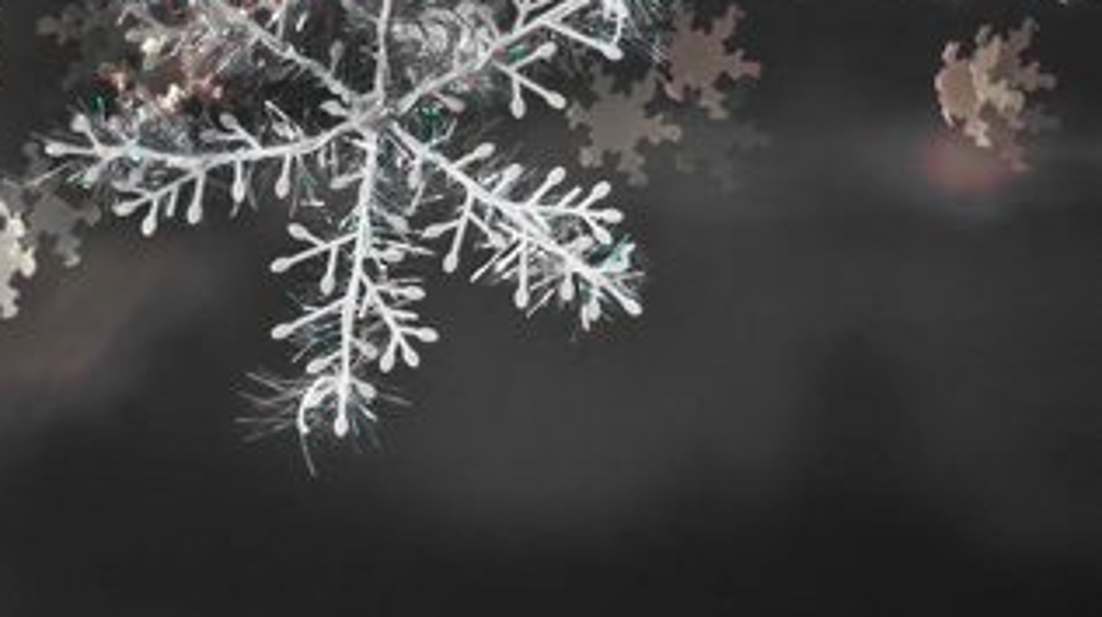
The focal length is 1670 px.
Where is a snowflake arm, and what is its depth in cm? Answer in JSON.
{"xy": [531, 231], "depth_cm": 25.5}
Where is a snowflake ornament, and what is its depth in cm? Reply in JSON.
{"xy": [360, 102], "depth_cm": 25.7}
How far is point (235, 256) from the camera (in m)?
0.279
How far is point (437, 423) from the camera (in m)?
0.284
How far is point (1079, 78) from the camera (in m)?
0.274
